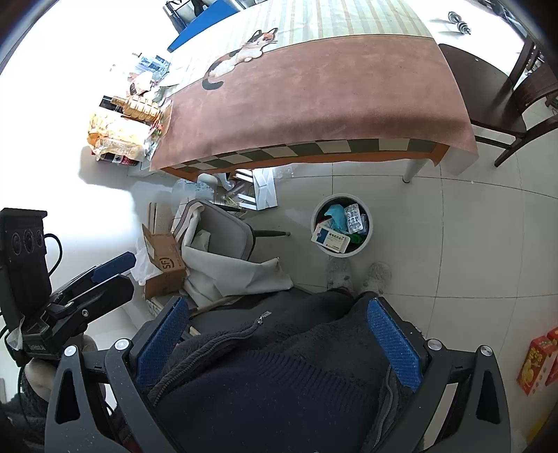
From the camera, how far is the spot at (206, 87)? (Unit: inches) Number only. 20.3
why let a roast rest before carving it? Resting helps the meat hold on to its juices when you slice it.
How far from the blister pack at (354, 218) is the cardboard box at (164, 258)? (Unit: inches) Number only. 29.1
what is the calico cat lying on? The cat is lying on the cloth-covered table.
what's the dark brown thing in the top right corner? It's a wooden chair.
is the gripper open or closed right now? Wide open.
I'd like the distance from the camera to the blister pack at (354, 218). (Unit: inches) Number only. 31.1
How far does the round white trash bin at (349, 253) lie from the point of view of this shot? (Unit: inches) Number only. 31.6
